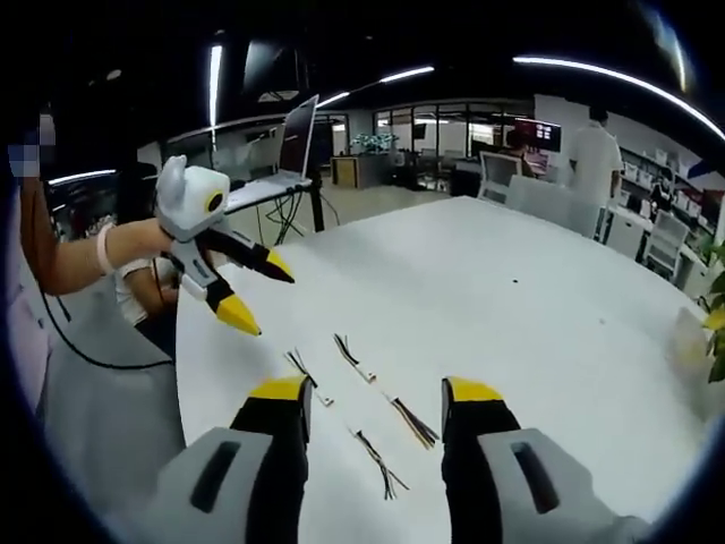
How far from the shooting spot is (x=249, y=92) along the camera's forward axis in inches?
134.80

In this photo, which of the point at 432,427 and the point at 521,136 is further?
the point at 521,136

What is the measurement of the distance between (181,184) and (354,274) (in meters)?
0.343

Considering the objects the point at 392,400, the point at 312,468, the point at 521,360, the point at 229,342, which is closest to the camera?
the point at 312,468

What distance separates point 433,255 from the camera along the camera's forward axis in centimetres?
51.6

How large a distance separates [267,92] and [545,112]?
576.5 centimetres

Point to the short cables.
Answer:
(369, 376)

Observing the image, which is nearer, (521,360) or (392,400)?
(392,400)

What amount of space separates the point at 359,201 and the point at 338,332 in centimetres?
372.2

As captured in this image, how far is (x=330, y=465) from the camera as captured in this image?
0.554 ft

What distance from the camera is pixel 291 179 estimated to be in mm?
634

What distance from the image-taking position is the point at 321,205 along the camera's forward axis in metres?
0.809

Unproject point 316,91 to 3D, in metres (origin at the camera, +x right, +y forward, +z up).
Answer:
(-1.241, 4.170, 4.205)

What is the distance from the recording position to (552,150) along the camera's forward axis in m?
2.180

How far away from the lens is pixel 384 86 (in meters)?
4.456

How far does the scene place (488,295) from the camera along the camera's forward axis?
38.3cm

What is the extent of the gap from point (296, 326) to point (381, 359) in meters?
0.138

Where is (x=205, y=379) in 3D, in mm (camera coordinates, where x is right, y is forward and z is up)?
(-223, 244, -140)
